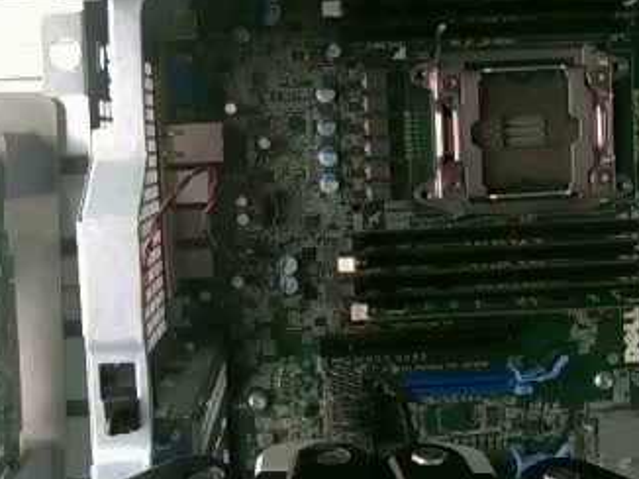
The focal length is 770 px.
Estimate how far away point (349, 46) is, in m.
0.357
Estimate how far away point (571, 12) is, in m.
0.359
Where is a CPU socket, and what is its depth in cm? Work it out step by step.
Pixel: (522, 116)
Endpoints: (434, 132), (612, 126)
Size in the image = sqrt((612 - 434)**2 + (132 - 126)**2) = 178 px
Physical size ~ 8.4 cm
Depth = focal length * physical size / size in the image = 770 * 8.4 / 178 = 36.3 cm
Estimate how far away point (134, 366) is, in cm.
21.0
